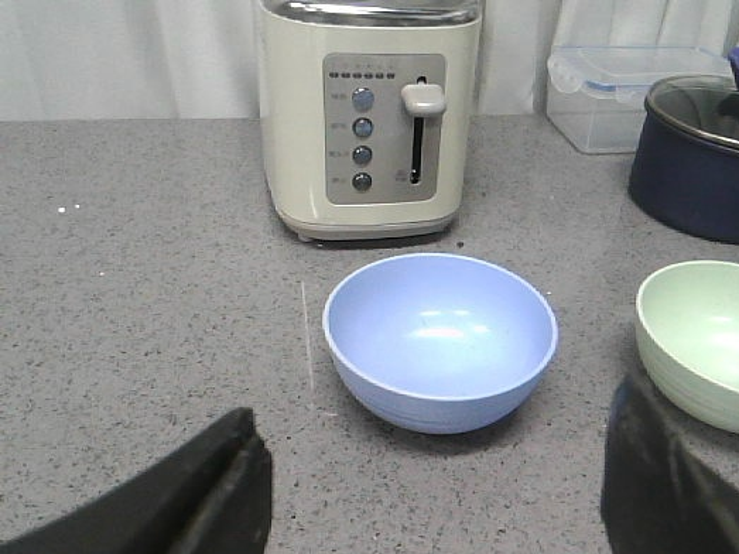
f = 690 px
Prompt: How far does the camera sit from the blue bowl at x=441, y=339?
[1] 237 mm
[2] 454 mm
[3] 124 mm
Response: 2

